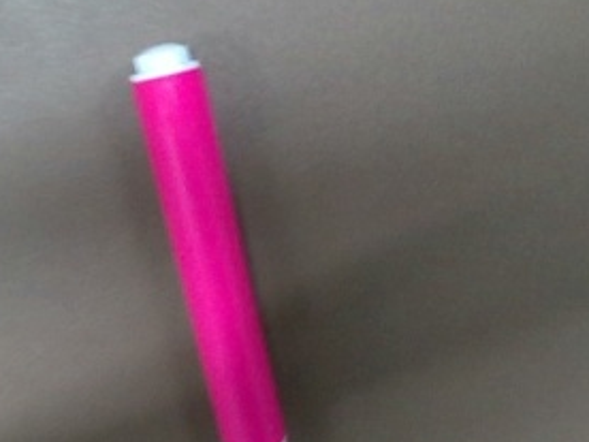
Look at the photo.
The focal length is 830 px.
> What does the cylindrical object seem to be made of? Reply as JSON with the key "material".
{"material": "plastic"}
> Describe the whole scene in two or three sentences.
A single bright pink cylinder, which looks like a marker, lies on a plain grey-brown surface. Its whitish end points toward the top of the photo, and its other end runs out of view at the bottom edge. The picture is slightly blurry, with soft shadows on the surface.
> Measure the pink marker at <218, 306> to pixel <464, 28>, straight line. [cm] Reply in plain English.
It comes to 8.2 cm.
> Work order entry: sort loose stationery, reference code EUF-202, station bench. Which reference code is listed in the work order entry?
EUF-202
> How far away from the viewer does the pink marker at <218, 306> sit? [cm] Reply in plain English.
Approximately 17.6 cm.
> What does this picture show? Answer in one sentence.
It shows a bright pink, marker-like tube with a whitish end, lying on a plain grey-brown surface.
